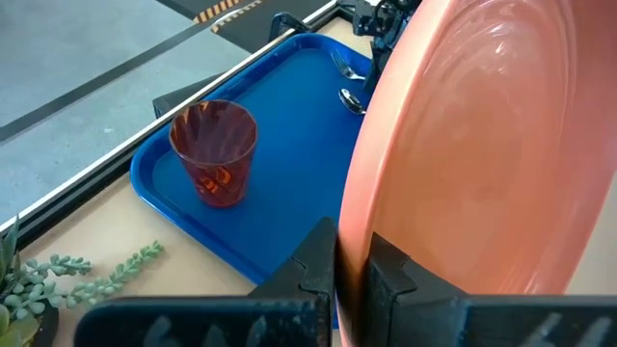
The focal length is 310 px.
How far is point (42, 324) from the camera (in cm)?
26.5
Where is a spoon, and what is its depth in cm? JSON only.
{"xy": [350, 100], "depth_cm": 57.4}
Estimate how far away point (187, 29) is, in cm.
218.9
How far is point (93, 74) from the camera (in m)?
1.765
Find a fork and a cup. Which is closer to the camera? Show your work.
Fork: at (343, 67), depth ≈ 61.1 cm
Cup: at (213, 130), depth ≈ 37.9 cm
Compare the depths: 37.9 < 61.1
Answer: cup
